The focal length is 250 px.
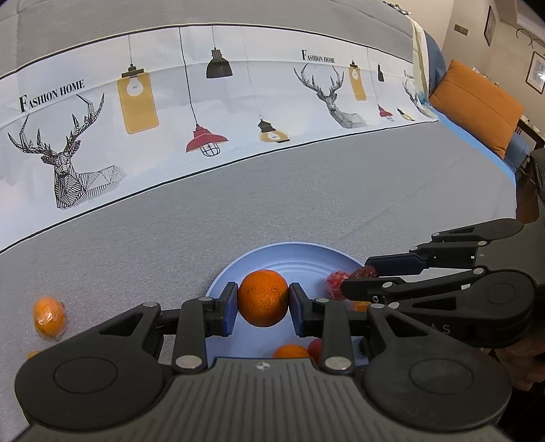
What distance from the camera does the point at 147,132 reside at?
1.247 ft

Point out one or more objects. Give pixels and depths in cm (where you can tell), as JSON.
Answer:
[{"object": "light blue plate", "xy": [300, 253], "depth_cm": 27.7}, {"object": "orange cushion", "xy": [477, 105]}, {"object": "wrapped orange", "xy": [49, 316]}, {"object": "grey tablecloth", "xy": [306, 190], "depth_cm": 38.3}]

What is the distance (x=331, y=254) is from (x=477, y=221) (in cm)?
41.2

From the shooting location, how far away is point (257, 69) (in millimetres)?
467

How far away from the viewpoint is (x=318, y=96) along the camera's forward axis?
57.6 cm

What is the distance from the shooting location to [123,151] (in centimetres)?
36.0

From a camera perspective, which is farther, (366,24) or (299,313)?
(366,24)

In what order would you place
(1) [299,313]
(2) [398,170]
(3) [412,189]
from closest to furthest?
(1) [299,313] → (3) [412,189] → (2) [398,170]

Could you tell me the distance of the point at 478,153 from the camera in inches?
29.39

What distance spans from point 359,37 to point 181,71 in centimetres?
59.6

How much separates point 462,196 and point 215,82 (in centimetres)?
60.0

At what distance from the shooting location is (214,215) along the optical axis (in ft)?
1.06

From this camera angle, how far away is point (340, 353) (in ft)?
0.21

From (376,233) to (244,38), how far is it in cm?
46.5

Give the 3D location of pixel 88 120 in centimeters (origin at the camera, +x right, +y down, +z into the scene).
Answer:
(-30.0, -18.1, 32.3)

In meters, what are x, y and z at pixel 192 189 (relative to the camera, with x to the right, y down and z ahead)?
(-0.106, -0.055, 0.352)

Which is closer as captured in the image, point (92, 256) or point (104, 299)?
point (104, 299)

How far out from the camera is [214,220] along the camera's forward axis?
1.042 ft
